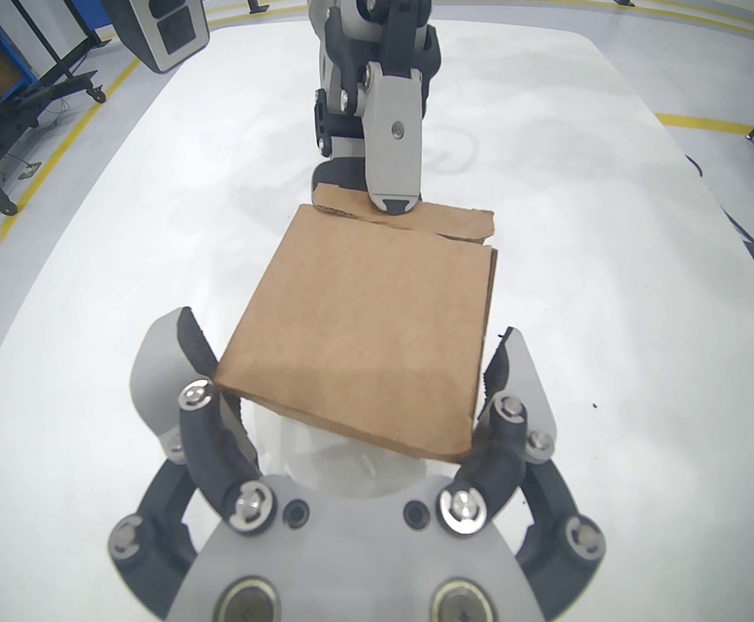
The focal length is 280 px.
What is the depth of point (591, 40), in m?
1.535
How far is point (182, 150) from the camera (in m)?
0.274
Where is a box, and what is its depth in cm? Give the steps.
Location: (366, 331)
Edge pixels: (250, 301), (483, 339)
Size in pixels = sqrt((483 - 250)^2 + (339 - 301)^2) = 236 px
Actual size ≈ 8.3 cm
Depth = focal length * actual size / size in pixels = 280 * 8.3 / 236 = 9.8 cm
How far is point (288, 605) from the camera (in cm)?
4.5
